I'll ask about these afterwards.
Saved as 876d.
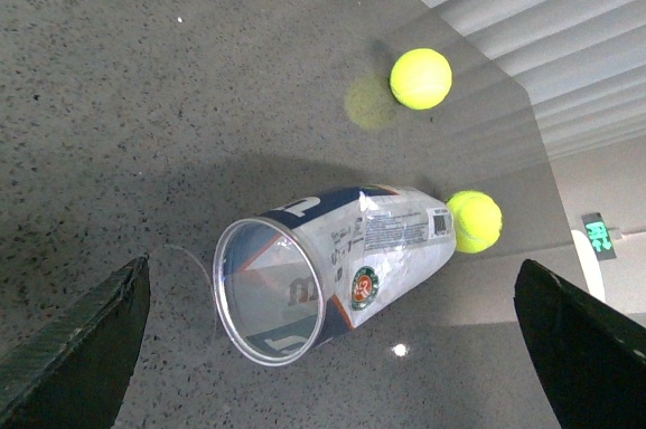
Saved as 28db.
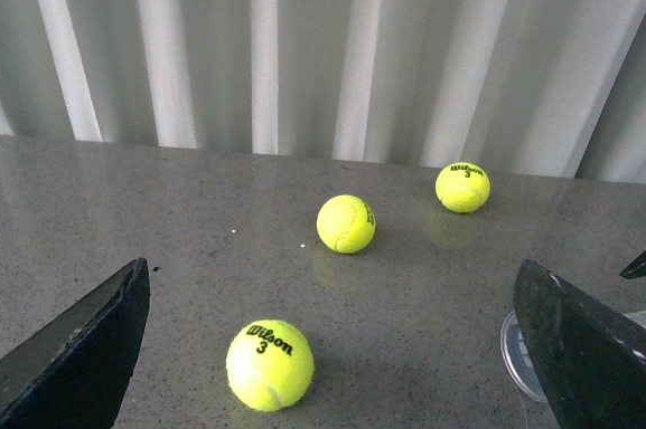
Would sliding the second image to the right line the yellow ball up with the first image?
Yes.
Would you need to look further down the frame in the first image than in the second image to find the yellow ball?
No.
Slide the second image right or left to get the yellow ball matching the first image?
Right.
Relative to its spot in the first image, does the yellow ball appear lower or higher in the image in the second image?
Lower.
